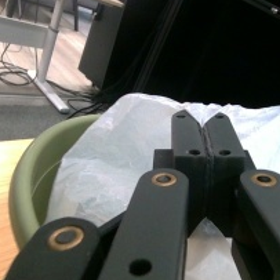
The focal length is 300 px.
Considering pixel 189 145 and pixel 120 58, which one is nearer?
pixel 189 145

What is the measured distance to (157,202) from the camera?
68mm

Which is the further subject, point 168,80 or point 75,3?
point 75,3

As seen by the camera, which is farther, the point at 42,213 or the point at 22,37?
the point at 22,37

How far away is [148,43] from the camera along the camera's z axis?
5.516 feet

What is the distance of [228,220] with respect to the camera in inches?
3.48

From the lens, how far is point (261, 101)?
4.057ft

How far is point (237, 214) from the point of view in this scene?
81 mm

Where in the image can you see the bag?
(115, 164)

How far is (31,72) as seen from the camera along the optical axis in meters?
2.18

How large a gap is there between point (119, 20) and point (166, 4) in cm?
28.8

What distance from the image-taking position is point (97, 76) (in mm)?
2042

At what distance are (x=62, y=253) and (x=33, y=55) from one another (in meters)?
2.60

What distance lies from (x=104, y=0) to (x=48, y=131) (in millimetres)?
1528

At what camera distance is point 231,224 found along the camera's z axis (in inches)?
3.45

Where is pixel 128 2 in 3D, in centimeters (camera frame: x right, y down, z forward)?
(-5.3, -72.1, 159.0)

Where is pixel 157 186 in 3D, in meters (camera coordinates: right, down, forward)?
(0.005, 0.012, 0.074)

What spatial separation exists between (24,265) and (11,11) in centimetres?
275.3
